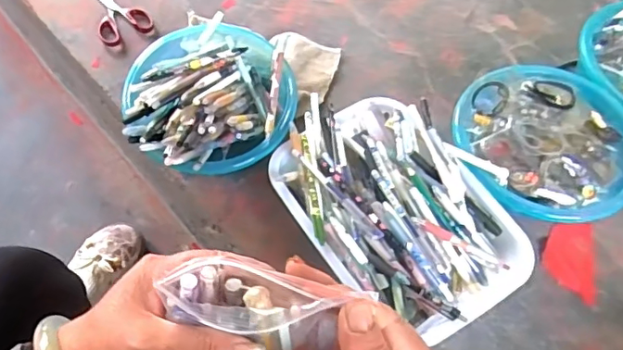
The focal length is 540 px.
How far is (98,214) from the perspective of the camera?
855 millimetres

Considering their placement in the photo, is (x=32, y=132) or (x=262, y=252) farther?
(x=32, y=132)

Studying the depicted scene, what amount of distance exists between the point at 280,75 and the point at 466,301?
1.168 feet

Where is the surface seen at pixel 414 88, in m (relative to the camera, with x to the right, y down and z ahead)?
(0.147, -0.127, 0.836)

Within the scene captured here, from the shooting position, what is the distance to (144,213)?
2.829 ft

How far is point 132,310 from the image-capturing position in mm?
266

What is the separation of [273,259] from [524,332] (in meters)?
0.314

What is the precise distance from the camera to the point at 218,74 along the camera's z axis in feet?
2.255

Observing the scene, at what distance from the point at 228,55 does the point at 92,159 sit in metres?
0.356

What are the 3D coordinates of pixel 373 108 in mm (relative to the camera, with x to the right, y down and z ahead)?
(76, -85, 725)

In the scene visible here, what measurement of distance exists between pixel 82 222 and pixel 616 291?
758mm

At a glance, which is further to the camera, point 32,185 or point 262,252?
point 32,185

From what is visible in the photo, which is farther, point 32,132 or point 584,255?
point 32,132

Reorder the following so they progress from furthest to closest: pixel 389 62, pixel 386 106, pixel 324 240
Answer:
pixel 389 62
pixel 386 106
pixel 324 240

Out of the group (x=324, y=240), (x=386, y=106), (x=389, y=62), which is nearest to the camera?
(x=324, y=240)

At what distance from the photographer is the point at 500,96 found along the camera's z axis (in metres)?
0.755

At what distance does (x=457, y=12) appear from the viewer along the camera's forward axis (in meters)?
0.932

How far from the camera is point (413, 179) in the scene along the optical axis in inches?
25.29

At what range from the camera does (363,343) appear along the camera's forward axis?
0.255 meters

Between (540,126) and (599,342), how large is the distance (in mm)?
270

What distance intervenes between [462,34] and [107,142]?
2.024 feet

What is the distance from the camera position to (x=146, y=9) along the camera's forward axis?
840mm

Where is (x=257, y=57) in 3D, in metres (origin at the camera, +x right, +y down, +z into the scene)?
(-0.080, -0.167, 0.772)
